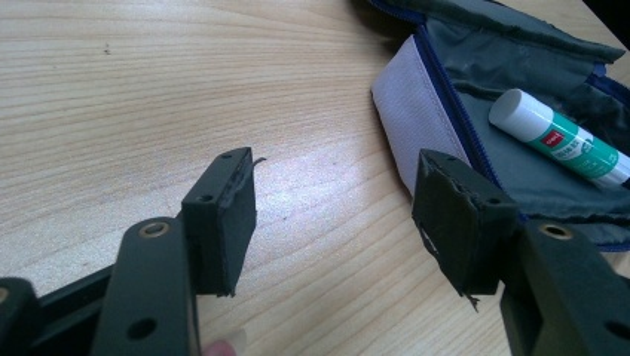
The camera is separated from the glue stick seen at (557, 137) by 201mm.
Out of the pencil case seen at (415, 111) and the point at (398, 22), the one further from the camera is the point at (398, 22).
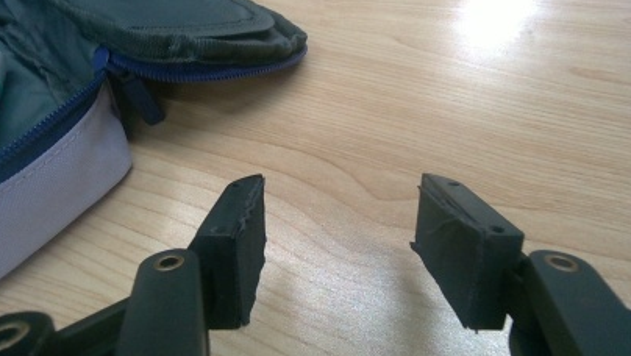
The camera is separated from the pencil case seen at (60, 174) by 128mm.
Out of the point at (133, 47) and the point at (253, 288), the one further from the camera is the point at (133, 47).
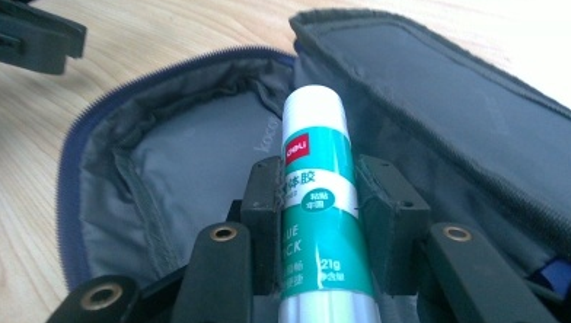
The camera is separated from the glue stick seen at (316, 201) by 85mm.
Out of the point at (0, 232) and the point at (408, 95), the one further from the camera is the point at (0, 232).
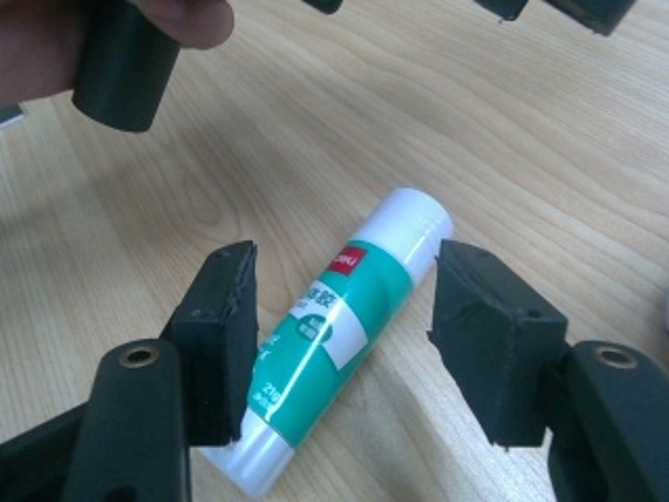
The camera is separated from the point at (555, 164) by 181mm.
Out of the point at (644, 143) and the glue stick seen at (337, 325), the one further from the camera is the point at (644, 143).
